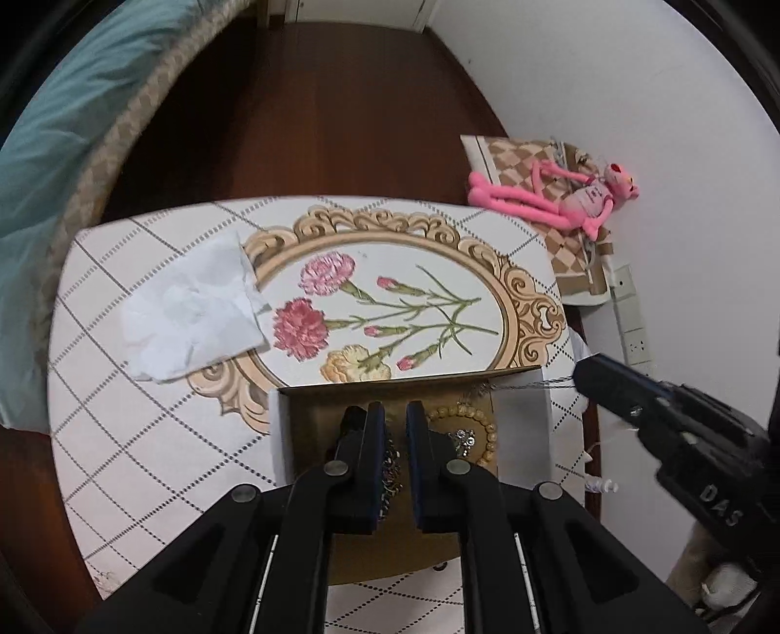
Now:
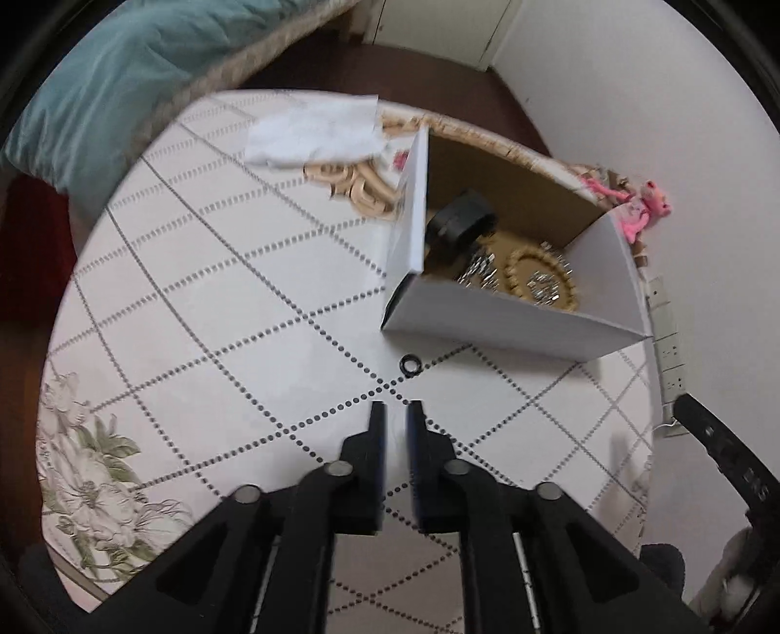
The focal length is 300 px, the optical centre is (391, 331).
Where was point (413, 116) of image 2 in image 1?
[297, 220]
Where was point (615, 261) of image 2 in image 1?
[536, 432]
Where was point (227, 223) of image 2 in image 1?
[152, 461]
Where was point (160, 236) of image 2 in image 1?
[109, 472]
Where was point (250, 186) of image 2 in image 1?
[151, 412]
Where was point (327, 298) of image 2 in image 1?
hidden
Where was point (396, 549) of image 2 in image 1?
out of view
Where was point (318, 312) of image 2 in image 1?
hidden
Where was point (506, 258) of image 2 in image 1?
hidden
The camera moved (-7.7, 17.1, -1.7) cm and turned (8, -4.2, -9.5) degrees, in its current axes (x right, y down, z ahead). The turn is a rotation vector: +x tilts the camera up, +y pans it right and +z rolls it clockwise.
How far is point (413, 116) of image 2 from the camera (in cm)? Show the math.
Match in image 1: (297, 220)
Lens distortion: too large to triangulate
Depth ≈ 27.8 cm
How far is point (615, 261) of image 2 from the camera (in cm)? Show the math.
Match in image 1: (536, 432)
Lens distortion: too large to triangulate
Depth ≈ 18.6 cm
